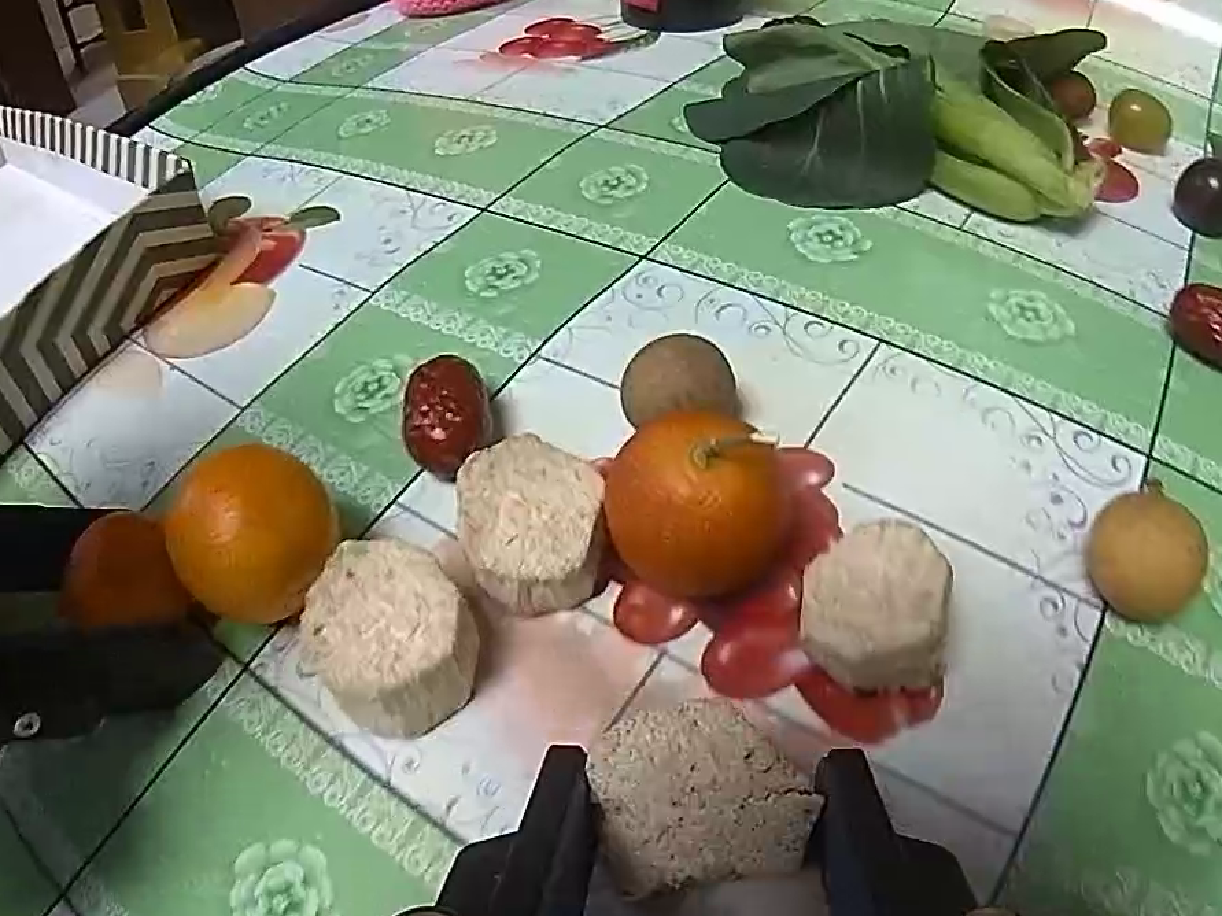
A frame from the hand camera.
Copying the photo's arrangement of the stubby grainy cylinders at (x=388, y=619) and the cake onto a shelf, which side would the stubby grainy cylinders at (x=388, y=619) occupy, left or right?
Left

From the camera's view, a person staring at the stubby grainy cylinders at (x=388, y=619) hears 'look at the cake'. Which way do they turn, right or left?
Right

